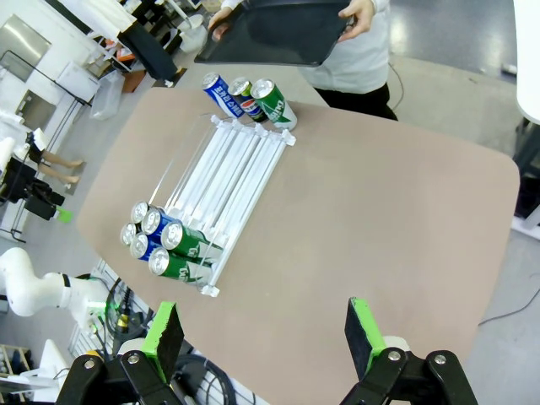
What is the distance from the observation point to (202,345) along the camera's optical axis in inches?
23.31

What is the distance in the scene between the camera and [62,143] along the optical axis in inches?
138.45

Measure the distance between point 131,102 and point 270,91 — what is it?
9.251ft

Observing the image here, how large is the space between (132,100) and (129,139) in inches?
88.45

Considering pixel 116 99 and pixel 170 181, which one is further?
pixel 116 99

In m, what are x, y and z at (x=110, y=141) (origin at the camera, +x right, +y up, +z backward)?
(-1.620, 0.701, -2.762)

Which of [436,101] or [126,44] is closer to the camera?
[436,101]

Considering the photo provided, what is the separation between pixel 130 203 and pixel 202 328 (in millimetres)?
453

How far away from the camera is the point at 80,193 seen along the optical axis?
2752mm

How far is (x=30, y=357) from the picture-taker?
2.489m

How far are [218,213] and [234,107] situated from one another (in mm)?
270

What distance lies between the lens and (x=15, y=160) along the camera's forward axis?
413 millimetres

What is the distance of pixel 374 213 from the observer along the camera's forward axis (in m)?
0.532

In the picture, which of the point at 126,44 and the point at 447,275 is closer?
the point at 447,275

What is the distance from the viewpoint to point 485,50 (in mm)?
1387

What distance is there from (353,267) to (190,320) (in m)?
0.366

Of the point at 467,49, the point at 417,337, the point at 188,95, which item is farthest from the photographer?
the point at 467,49

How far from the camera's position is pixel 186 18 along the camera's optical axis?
8.611 feet

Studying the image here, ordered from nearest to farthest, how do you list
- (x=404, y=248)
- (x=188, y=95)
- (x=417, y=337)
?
(x=417, y=337)
(x=404, y=248)
(x=188, y=95)

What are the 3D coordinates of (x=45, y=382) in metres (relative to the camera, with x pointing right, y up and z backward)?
(-0.792, -0.607, -0.747)

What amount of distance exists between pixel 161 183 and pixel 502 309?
4.727 feet

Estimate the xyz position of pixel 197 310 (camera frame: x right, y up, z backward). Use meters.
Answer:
(-0.158, -0.216, -0.627)

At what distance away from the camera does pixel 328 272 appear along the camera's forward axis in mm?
533
